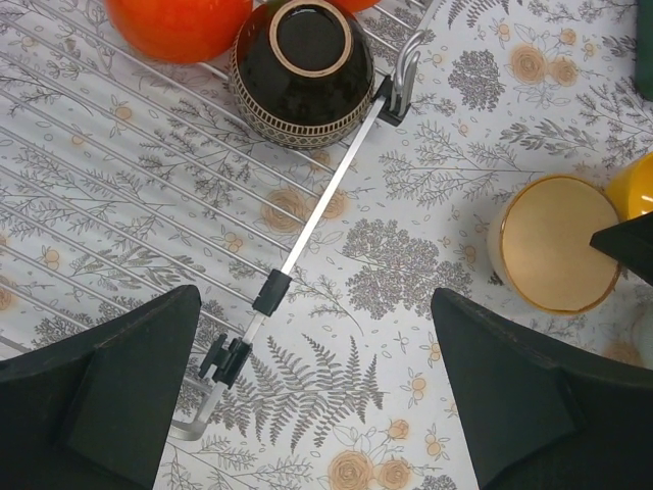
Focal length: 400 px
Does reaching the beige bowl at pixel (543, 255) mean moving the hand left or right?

Right.

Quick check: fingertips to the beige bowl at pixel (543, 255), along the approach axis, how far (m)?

Around 0.127 meters.

